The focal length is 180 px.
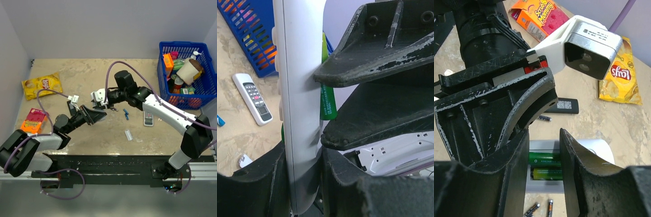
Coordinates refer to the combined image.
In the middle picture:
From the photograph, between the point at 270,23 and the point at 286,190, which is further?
the point at 270,23

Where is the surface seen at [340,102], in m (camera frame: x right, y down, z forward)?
(0.062, -0.024, 0.762)

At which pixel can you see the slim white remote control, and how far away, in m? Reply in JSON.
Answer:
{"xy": [300, 90], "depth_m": 0.075}

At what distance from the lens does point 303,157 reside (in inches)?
3.64

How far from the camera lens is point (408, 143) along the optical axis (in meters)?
0.44

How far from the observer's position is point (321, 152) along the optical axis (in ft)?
0.34

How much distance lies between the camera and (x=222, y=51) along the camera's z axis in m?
0.41

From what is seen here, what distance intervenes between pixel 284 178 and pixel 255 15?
49.1 cm

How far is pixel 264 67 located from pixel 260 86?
0.06 m

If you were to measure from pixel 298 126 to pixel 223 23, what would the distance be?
526 millimetres

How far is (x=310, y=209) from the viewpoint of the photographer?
1.374 ft

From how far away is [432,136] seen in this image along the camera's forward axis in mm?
421

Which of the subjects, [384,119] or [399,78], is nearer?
[384,119]

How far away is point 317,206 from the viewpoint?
448mm

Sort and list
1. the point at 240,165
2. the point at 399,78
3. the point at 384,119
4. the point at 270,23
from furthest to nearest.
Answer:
the point at 270,23
the point at 240,165
the point at 399,78
the point at 384,119

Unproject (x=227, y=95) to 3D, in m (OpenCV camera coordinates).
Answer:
(-0.204, -0.028, 0.357)

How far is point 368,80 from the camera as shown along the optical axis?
70 mm

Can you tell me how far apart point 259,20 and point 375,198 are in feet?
1.74
